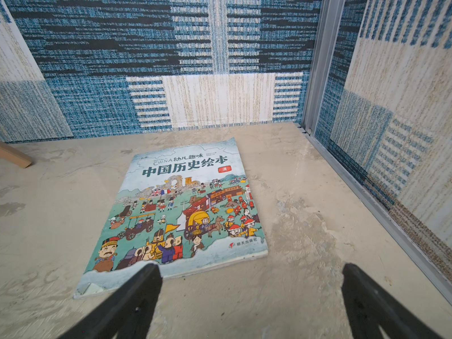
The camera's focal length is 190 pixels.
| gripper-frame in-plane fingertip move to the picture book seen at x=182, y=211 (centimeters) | left by 9, down by 8 |
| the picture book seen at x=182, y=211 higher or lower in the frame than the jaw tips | higher |
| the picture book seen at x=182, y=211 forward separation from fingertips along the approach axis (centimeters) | 14 |
